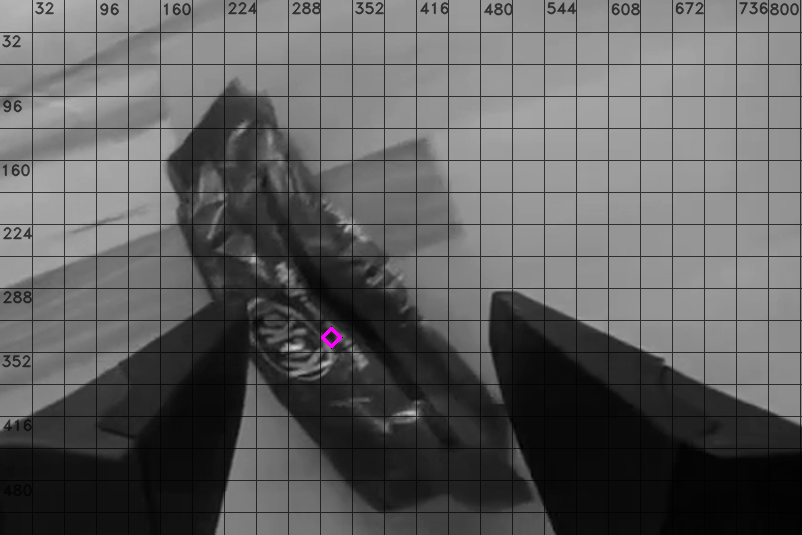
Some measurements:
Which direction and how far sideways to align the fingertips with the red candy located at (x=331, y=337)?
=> 7 mm to the left
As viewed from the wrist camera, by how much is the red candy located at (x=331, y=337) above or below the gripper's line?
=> 4 mm down
